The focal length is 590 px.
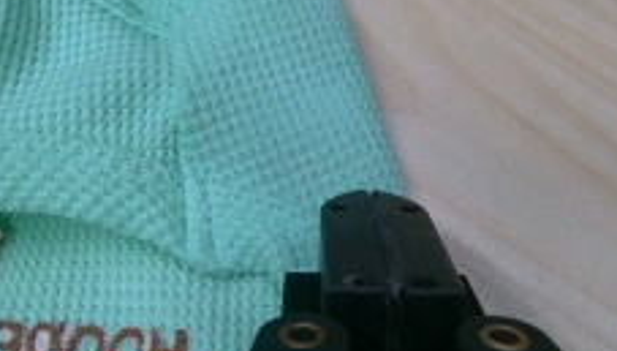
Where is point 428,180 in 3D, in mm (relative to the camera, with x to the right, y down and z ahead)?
(25, 1, 125)

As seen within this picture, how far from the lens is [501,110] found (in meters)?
0.131

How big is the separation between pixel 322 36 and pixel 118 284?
0.064m

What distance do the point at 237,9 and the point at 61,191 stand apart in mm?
53

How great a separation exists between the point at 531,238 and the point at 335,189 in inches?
1.72

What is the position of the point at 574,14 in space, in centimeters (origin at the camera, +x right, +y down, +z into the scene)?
(6.3, -3.8, 14.1)

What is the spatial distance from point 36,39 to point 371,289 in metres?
0.096

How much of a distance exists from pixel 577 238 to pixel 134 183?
0.085 m

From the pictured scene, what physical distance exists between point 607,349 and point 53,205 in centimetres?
10.0

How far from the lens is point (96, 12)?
5.20 inches

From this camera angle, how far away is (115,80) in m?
0.115

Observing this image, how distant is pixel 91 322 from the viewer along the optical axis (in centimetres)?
9.2

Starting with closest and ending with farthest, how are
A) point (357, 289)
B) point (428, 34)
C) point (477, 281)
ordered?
1. point (357, 289)
2. point (477, 281)
3. point (428, 34)

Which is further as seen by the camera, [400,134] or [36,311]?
[400,134]

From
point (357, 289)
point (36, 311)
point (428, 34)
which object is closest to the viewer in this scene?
point (357, 289)

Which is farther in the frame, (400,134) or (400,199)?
(400,134)

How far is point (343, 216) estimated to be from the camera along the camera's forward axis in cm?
8.9

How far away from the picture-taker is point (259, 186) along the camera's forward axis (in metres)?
0.102

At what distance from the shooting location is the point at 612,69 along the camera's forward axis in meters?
0.133

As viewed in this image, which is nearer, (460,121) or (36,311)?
(36,311)

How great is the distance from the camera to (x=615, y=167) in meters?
0.122

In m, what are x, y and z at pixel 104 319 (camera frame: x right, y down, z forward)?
(-0.032, 0.023, 0.092)

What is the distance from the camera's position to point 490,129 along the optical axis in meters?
0.129
